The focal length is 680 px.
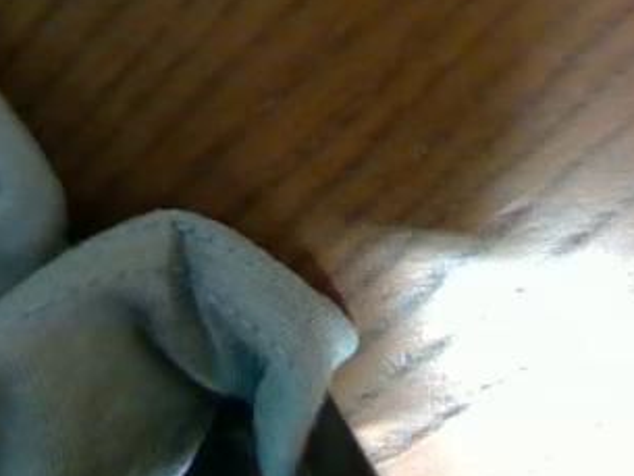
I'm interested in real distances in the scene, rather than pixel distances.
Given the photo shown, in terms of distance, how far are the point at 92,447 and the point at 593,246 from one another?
68 mm

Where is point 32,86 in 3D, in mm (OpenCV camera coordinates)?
(-34, -18, 77)

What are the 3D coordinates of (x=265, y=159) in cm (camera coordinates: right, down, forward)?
(-0.6, -1.0, 8.0)

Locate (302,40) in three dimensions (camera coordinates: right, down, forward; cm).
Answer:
(-0.2, -2.2, 7.3)

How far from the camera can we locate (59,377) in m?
0.083

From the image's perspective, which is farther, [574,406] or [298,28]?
[574,406]

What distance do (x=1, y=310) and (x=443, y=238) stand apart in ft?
0.180

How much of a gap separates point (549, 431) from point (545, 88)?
0.049 m

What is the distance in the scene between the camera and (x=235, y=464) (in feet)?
0.233

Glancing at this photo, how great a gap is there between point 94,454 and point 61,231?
30 mm

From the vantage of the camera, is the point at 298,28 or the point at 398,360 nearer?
the point at 298,28

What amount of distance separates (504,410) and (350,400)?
21 mm

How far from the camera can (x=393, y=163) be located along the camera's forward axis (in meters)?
0.080

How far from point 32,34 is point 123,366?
0.042 metres

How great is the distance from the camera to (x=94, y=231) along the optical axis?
0.086 m

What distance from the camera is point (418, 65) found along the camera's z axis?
0.074 m

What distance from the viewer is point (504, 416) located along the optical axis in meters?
0.096

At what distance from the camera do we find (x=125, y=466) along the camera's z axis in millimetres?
91

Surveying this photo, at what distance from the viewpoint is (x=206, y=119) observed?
0.256ft

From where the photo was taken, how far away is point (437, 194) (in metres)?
0.081
